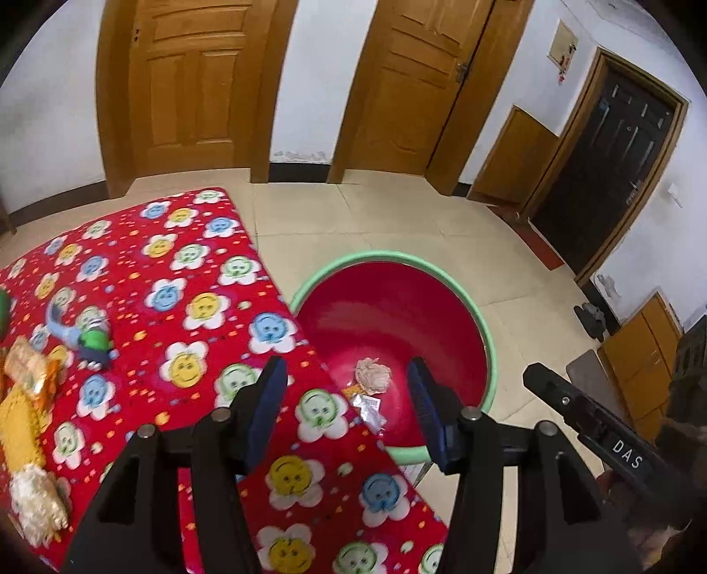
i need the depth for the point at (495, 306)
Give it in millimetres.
Roughly 1186 millimetres.

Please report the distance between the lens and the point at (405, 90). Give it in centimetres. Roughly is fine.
Roughly 136 centimetres.

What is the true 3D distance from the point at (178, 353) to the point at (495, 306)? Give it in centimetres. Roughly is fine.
Roughly 131 centimetres.

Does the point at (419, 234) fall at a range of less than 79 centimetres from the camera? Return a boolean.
False

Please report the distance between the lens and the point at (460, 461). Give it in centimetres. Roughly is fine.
Roughly 6 centimetres.

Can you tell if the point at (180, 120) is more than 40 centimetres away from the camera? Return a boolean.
True

